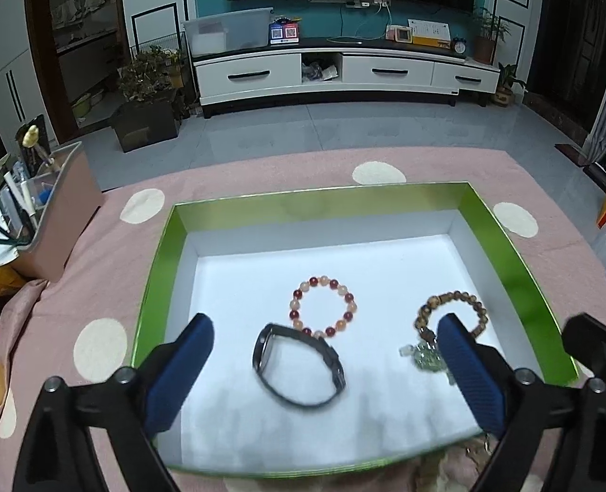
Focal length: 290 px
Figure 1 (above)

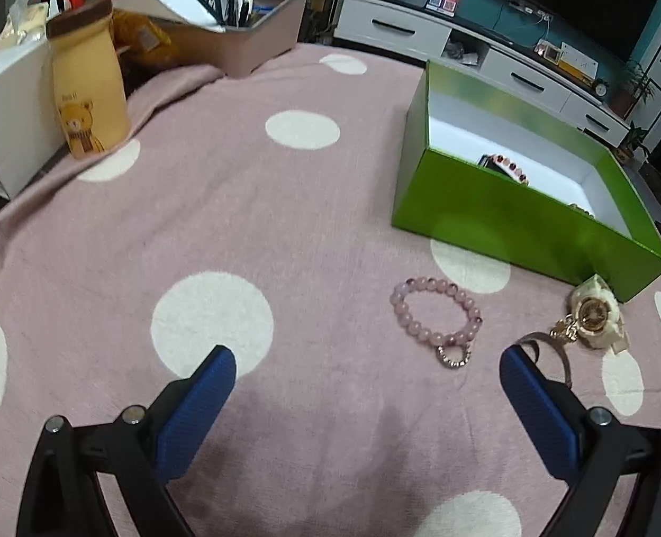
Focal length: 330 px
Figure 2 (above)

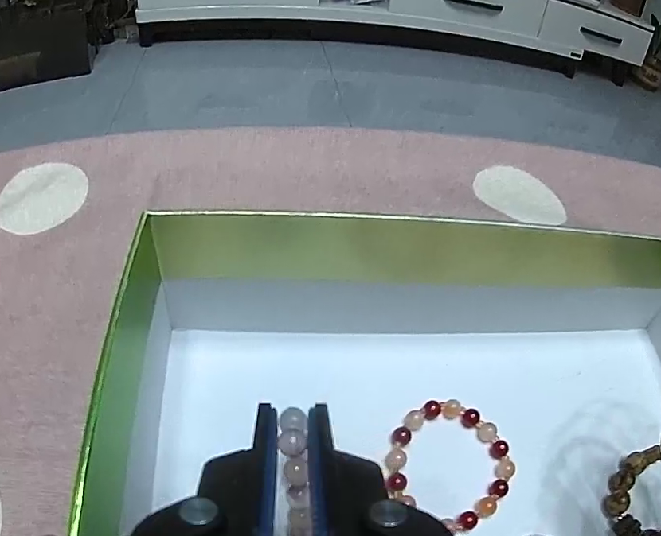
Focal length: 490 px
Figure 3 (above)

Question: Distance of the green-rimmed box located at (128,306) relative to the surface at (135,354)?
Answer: 0.02 m

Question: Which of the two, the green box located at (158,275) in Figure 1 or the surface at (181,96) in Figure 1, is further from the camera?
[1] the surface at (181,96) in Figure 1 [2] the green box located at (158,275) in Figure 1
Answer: [1] the surface at (181,96) in Figure 1

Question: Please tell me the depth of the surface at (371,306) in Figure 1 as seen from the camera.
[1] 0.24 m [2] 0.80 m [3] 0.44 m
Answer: [1] 0.24 m

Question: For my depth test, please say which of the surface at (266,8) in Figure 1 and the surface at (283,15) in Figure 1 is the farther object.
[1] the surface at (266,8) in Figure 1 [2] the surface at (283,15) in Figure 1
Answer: [2] the surface at (283,15) in Figure 1

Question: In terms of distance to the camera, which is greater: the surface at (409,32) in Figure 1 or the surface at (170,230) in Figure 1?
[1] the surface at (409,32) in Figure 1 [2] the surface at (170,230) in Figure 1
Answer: [1] the surface at (409,32) in Figure 1

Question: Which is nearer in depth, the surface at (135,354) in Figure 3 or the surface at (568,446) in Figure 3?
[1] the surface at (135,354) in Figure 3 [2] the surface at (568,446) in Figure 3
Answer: [1] the surface at (135,354) in Figure 3

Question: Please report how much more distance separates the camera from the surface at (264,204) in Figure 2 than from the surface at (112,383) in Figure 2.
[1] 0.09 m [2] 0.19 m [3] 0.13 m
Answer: [1] 0.09 m

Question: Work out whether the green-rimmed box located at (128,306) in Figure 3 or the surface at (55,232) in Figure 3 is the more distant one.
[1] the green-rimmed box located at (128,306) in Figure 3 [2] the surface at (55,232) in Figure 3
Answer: [2] the surface at (55,232) in Figure 3

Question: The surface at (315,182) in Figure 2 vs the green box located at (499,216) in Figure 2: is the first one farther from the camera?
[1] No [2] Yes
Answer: [2] Yes

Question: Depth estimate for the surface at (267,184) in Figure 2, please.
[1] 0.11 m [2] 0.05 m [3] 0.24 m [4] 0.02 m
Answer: [3] 0.24 m

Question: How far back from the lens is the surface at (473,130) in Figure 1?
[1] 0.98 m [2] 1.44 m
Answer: [2] 1.44 m

